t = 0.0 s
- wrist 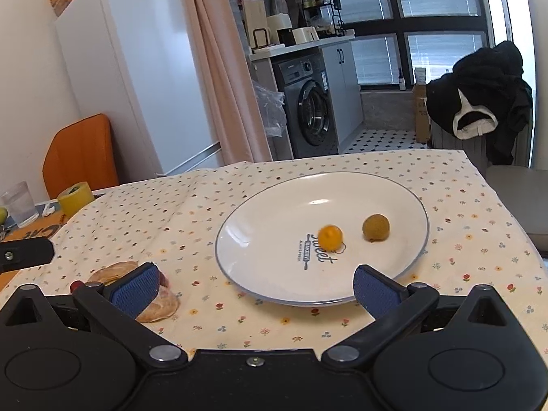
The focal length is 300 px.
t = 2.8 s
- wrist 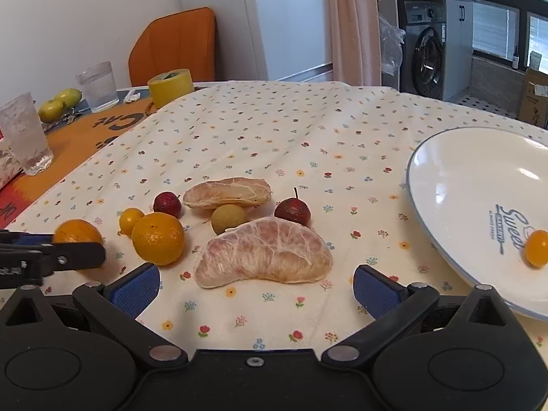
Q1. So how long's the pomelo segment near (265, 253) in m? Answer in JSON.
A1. {"answer_m": 0.084}

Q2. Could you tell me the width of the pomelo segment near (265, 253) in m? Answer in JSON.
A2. {"answer_m": 0.042}

